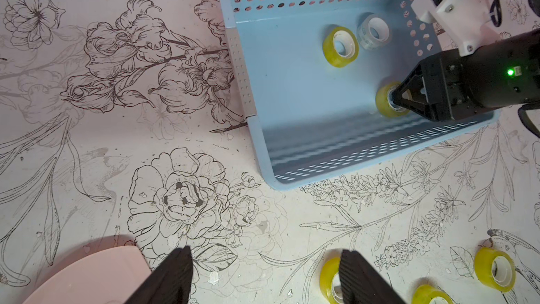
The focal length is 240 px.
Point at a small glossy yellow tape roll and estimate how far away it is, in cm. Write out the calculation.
Location: (342, 35)
Edge pixels: (327, 61), (354, 34)
Size in the image = sqrt((354 - 327)**2 + (61 - 34)**2) = 38 px
Actual size ~ 5.0 cm
Distance = focal length * actual size / size in the image = 240 * 5.0 / 38 = 31.6 cm
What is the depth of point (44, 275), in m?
0.219
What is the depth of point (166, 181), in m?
0.256
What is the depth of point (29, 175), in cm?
23.0
